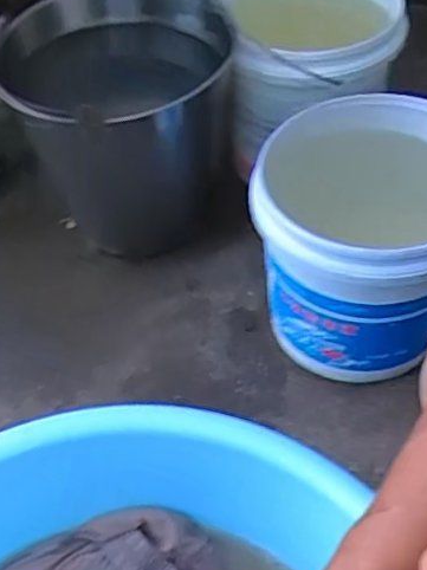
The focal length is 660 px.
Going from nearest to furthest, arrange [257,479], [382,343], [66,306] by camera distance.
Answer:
[257,479]
[382,343]
[66,306]

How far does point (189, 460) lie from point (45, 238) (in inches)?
22.10

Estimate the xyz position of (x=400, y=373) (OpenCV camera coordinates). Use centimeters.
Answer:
(23.7, 11.3, 84.9)

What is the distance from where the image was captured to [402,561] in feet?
0.888

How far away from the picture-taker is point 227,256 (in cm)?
99.9

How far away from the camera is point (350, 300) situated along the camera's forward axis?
2.384ft

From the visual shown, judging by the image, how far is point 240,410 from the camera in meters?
0.846

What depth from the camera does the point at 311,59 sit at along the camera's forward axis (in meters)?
0.873

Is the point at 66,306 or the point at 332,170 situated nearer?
the point at 332,170

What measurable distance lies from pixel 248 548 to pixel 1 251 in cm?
61.3

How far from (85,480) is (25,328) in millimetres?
344

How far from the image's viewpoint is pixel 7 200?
1.128 meters

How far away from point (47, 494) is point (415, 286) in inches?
16.71

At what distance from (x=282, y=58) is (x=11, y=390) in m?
0.558

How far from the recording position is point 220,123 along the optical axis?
88.1cm

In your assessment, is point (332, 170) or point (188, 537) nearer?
point (188, 537)

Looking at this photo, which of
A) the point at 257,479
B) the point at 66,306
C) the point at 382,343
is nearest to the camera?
the point at 257,479

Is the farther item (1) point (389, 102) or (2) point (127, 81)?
(2) point (127, 81)

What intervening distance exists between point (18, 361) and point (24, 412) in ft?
0.257

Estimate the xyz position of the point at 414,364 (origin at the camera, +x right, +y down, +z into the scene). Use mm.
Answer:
(252, 101, 837)

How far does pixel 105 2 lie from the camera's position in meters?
0.924

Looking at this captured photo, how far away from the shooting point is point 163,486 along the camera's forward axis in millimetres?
645

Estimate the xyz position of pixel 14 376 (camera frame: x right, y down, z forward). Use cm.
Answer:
(-26.7, 12.3, 87.9)
